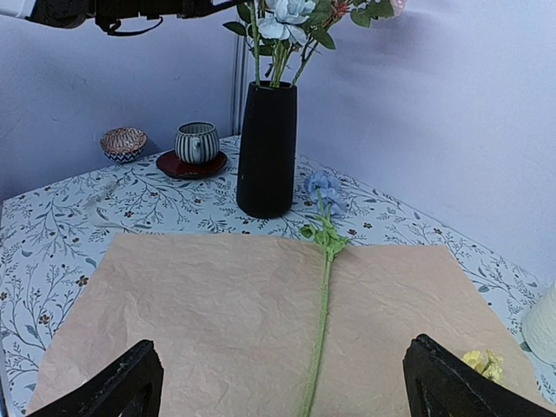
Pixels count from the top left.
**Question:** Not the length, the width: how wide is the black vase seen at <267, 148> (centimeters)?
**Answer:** It measures about 8.6 centimeters.

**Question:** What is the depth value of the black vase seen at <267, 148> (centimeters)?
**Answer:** Approximately 42.9 centimeters.

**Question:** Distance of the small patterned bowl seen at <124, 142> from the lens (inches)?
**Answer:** Somewhere near 25.8 inches.

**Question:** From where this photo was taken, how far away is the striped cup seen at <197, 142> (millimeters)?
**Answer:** Depth: 566 millimeters.

